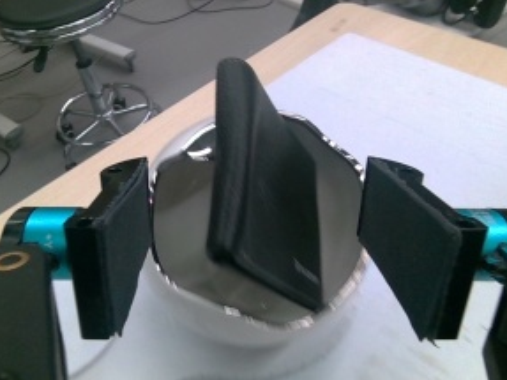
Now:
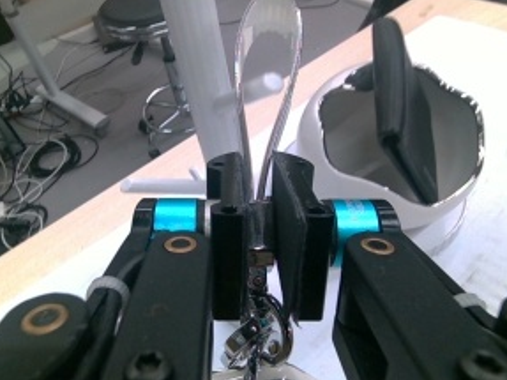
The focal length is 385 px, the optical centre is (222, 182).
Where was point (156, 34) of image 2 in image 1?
[62, 38]
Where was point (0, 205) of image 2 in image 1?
out of view
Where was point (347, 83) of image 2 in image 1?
[194, 149]
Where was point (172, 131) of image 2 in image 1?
[91, 143]
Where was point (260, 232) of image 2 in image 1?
moved
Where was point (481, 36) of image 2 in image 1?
[390, 58]
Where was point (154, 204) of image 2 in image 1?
on the gripper
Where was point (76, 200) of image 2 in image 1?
out of view
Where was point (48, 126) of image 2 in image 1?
out of view
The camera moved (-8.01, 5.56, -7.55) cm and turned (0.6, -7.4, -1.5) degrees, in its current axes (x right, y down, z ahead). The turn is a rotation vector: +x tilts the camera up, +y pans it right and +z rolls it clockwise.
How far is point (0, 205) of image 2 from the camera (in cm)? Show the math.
Same point in image 1: out of view, so can't triangulate
Depth by eye ≈ 131.5 cm
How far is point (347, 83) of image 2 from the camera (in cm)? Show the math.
Same point in image 1: (194, 149)
Lens distortion: small
Without the rotation = (194, 149) rotated by (-0.6, 7.4, 1.5) degrees = (245, 153)
Shift in x = 245 - 347 = -102 px
Pixels from centre = 245 - 222 = 23 px
Depth = (focal length × move right - pixels from centre × move ahead) / shift = (385 × (-8.01) - 23 × (-7.55)) / (-102) = (-3083.85 - (-173.65)) / (-102) = -2910.2 / (-102) = 28.5 cm
